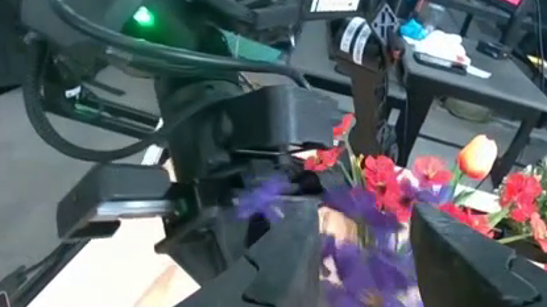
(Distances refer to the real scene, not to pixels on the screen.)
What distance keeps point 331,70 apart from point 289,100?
3.215 feet

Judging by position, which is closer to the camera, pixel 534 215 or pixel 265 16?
pixel 265 16

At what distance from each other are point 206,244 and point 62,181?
1987 mm

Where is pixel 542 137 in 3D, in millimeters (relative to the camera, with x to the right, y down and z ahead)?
(1997, -115, 2924)

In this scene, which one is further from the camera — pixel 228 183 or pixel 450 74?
pixel 450 74

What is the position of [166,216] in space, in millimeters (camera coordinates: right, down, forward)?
(-55, 33, 235)

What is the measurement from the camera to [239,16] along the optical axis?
0.880 feet

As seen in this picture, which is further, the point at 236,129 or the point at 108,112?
the point at 108,112

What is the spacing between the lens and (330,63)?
1.21 metres

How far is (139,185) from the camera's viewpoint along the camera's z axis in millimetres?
210

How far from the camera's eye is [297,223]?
0.09 meters

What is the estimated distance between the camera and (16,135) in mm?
2250

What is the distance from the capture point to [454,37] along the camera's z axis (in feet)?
4.25

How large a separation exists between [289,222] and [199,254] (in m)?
0.17

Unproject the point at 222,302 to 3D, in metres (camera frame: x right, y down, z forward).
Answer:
(-0.007, 0.021, 0.061)

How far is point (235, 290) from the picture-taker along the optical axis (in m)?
0.06

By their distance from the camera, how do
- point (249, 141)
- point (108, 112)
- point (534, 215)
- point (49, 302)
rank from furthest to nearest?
point (108, 112), point (49, 302), point (534, 215), point (249, 141)

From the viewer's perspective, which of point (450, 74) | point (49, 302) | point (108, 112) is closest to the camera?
point (49, 302)

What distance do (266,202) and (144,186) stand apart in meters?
0.08

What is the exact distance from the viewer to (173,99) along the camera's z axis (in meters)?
0.27

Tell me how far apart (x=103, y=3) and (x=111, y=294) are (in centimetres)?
43.8

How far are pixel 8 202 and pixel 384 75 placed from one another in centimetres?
181.1

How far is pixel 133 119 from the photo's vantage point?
883 mm
